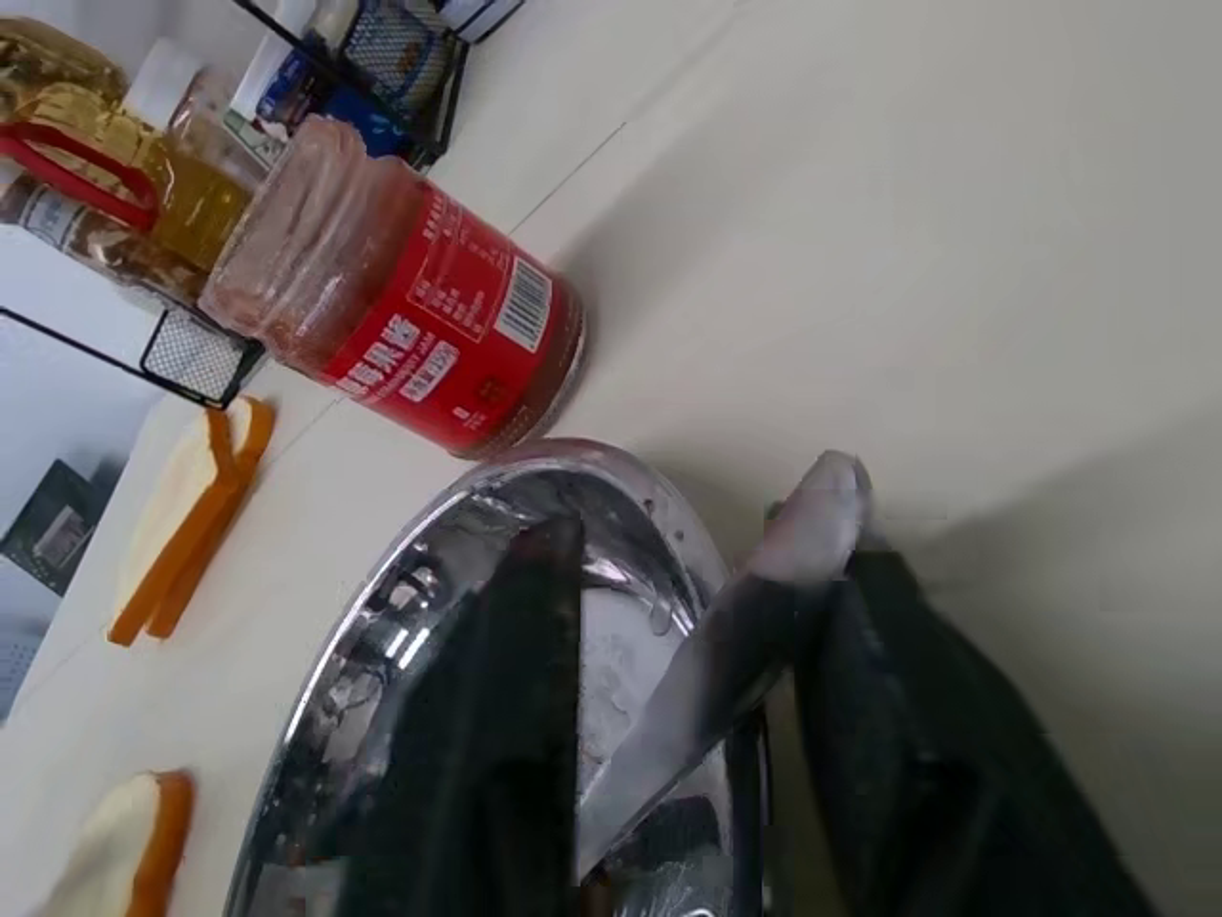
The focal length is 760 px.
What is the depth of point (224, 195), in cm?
52.5
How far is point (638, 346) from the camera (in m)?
0.18
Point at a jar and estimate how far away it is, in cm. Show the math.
Position in the image: (363, 276)
Endpoints: (253, 204), (561, 400)
Size in pixels = sqrt((561 - 253)^2 + (400 - 204)^2) = 365 px
Real size: about 8.6 cm
Distance = focal length * real size / size in pixels = 760 * 8.6 / 365 = 17.9 cm
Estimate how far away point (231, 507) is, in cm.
41.5
